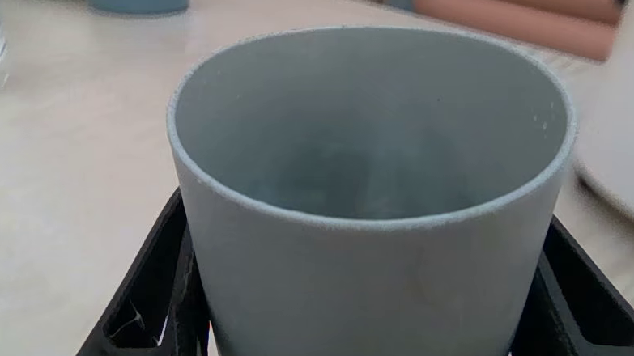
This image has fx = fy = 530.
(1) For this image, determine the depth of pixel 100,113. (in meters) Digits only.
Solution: 0.360
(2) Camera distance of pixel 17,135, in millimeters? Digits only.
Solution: 318
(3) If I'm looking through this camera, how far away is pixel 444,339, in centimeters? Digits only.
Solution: 7.7
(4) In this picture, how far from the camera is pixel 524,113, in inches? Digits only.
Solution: 4.2
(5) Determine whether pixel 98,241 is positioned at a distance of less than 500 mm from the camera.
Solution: Yep
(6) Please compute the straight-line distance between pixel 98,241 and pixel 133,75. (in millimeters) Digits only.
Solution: 242
